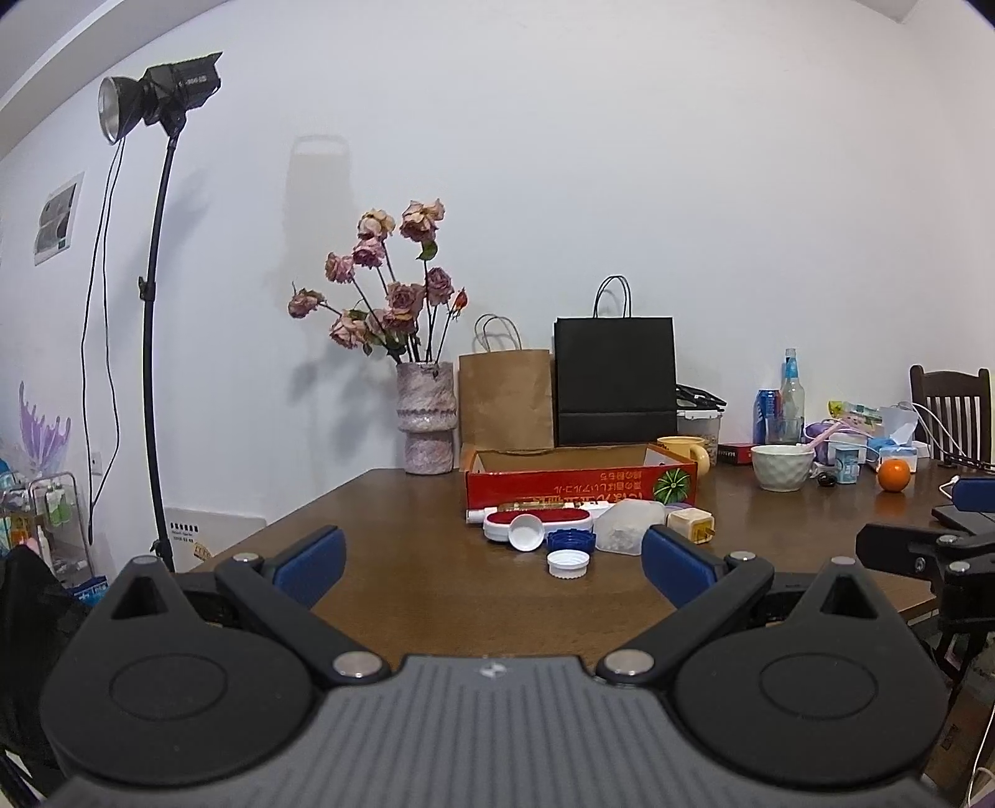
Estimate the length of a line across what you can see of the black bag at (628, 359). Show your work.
Real size ≈ 25.2 cm
Endpoints: (555, 361), (674, 358)
Size in pixels = √((674 − 555)² + (361 − 358)²) = 119 px
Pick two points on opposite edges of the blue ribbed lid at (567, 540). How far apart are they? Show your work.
Real size ≈ 5.4 cm
Endpoints: (545, 539), (595, 542)
Size in pixels = √((595 − 545)² + (542 − 539)²) = 50 px
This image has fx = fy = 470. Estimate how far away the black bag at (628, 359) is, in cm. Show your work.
Distance = focal length × real size ÷ size in pixels = 470 × 25.2 ÷ 119 = 99.5 cm
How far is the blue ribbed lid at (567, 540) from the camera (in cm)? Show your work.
Distance = focal length × real size ÷ size in pixels = 470 × 5.4 ÷ 50 = 50.8 cm
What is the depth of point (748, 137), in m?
0.963
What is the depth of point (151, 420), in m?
0.801
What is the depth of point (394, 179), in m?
1.056
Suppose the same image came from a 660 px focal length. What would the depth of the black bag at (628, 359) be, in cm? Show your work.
Distance = focal length × real size ÷ size in pixels = 660 × 25.2 ÷ 119 = 139.8 cm
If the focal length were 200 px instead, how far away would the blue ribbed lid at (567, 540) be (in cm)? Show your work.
Distance = focal length × real size ÷ size in pixels = 200 × 5.4 ÷ 50 = 21.6 cm
